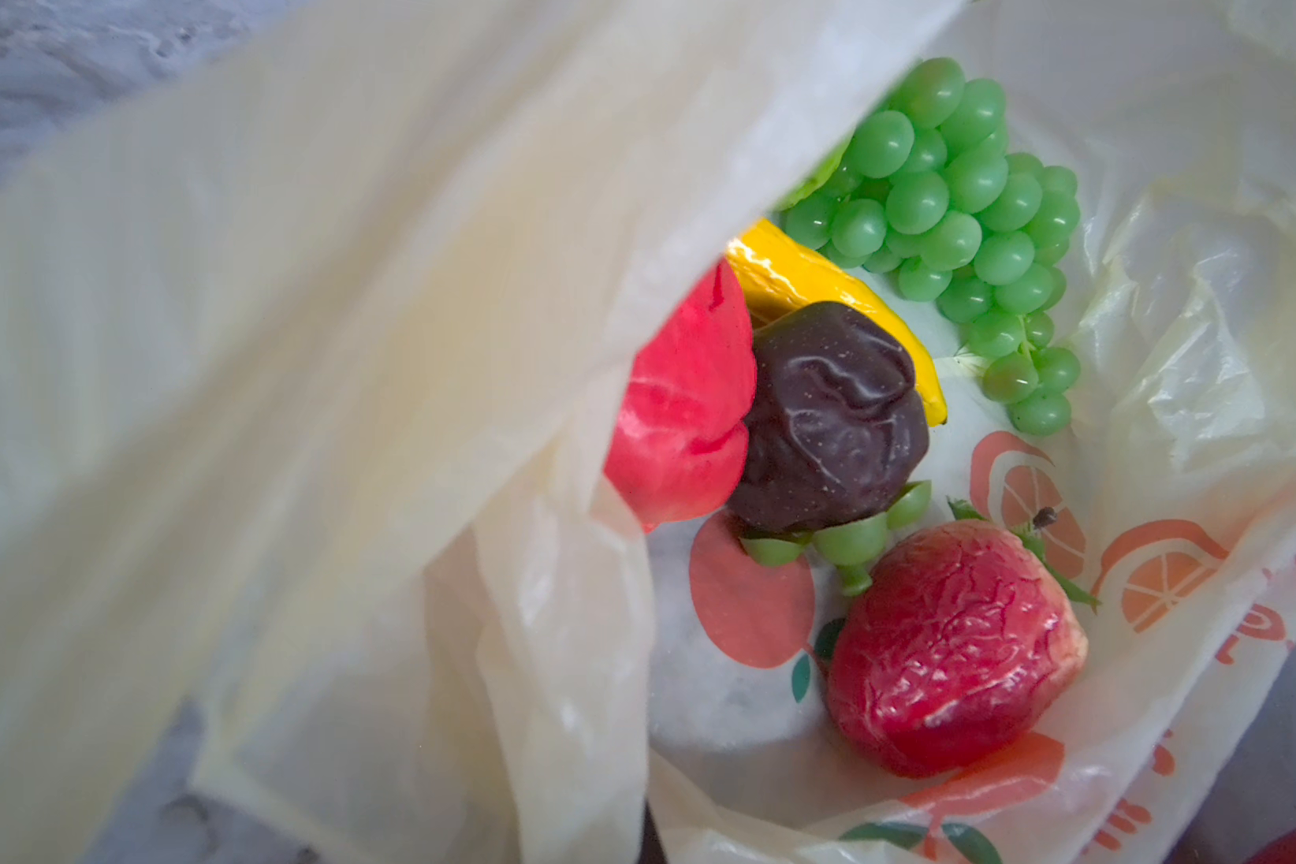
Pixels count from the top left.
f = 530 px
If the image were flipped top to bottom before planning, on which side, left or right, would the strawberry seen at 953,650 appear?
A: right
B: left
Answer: A: right
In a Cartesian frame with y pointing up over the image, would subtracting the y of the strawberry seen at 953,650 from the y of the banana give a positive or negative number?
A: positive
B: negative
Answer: A: positive
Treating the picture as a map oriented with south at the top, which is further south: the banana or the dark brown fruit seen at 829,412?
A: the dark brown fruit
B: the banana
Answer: B: the banana
